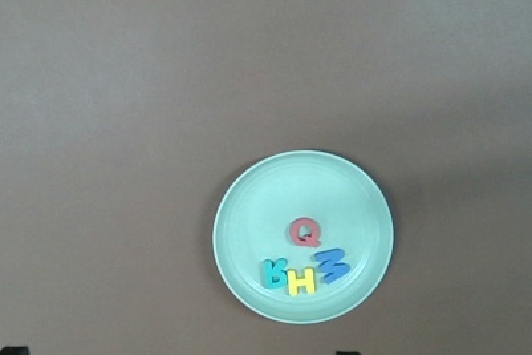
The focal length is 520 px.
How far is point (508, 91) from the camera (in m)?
0.562
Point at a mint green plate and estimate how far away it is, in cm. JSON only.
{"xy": [299, 184], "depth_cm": 58.4}
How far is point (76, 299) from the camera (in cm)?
62.2
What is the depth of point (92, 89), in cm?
57.8
